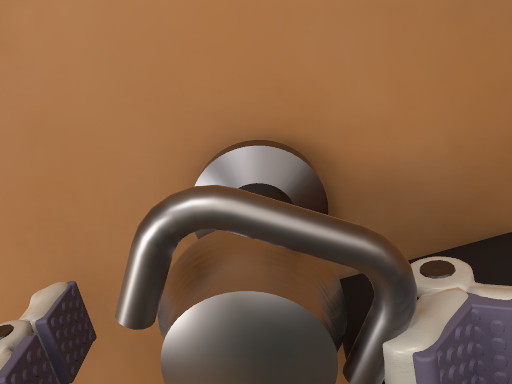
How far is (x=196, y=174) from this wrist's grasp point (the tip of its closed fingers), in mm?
43

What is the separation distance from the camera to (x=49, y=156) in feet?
0.541

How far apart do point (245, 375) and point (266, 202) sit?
32mm

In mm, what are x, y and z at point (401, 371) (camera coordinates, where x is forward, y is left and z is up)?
(87, -27, -33)

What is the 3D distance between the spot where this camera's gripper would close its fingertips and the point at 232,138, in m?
0.050

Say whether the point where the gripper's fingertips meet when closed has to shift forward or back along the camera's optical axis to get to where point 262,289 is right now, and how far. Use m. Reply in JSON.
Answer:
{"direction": "back", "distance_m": 0.063}

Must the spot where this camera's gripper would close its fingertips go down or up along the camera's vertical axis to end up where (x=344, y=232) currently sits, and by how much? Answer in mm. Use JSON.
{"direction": "up", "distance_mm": 23}

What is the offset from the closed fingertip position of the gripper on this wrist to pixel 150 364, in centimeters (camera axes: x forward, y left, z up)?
(4.9, 3.7, -4.3)

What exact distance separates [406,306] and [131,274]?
51 mm

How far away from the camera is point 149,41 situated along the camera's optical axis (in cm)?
15.0

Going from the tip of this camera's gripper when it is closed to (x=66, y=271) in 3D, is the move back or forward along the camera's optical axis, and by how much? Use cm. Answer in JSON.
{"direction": "forward", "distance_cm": 3.4}

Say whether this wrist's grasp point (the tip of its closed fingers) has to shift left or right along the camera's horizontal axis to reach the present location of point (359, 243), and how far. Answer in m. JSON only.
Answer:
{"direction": "right", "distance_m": 0.026}

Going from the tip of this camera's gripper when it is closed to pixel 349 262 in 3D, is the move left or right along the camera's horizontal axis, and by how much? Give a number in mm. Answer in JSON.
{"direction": "right", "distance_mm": 24}

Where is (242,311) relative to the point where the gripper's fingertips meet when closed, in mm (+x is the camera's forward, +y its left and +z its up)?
(-64, -5, 8)

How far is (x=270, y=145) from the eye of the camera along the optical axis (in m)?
0.154

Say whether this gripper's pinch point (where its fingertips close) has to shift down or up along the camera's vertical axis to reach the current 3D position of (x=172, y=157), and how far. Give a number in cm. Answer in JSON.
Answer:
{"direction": "up", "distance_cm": 4.2}

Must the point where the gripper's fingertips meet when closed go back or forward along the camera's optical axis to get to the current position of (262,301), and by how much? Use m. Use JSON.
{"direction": "back", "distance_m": 0.064}

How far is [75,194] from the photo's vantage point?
0.556ft

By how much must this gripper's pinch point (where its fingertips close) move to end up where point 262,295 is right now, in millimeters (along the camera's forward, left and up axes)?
(-63, -8, 11)
